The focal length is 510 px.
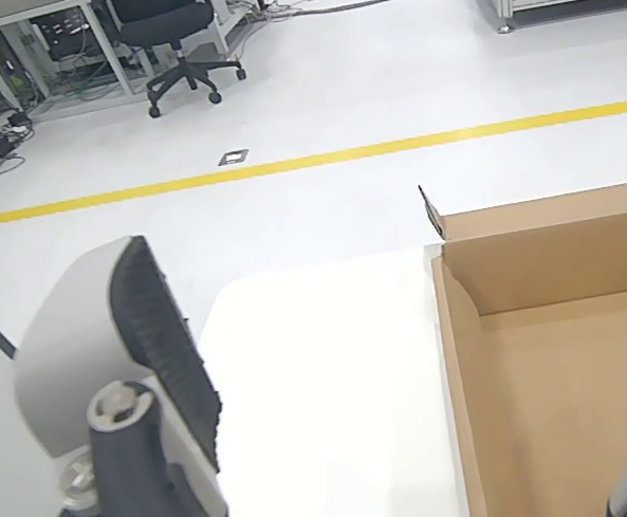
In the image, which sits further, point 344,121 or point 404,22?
point 404,22

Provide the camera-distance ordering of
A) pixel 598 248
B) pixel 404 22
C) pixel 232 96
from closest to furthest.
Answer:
pixel 598 248 < pixel 232 96 < pixel 404 22

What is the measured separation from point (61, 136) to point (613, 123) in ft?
9.92

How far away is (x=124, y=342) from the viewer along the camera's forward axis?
96mm

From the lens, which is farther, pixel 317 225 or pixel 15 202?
pixel 15 202

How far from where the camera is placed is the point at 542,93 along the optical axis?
6.847ft

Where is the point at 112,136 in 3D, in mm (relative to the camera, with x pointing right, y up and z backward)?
(-1099, 673, -3014)

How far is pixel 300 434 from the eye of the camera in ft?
1.19

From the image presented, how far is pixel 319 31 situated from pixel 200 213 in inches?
81.34

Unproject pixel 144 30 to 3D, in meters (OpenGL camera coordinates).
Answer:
(-0.909, 1.237, -2.911)

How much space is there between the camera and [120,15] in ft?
9.85

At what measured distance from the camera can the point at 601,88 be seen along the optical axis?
78.07 inches

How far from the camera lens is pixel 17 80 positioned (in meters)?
3.82

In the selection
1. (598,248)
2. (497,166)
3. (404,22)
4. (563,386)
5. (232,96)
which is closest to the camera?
(563,386)

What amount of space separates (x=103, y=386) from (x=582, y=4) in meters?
3.43

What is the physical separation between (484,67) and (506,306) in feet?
7.82

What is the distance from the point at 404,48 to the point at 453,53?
0.36 meters

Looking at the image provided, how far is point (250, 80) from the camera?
3140 mm

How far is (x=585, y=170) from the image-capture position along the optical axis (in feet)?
5.30

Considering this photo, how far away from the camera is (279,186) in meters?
2.08

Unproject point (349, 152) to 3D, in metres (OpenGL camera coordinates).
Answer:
(0.152, 0.445, -2.144)

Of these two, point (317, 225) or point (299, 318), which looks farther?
point (317, 225)

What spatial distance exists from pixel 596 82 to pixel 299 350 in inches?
86.68
